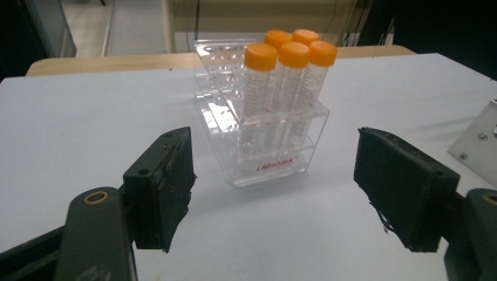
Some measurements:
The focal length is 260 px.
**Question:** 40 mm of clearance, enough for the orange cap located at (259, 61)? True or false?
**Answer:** true

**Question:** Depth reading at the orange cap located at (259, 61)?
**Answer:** ~168 mm

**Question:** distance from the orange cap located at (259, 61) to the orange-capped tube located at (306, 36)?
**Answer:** ~52 mm

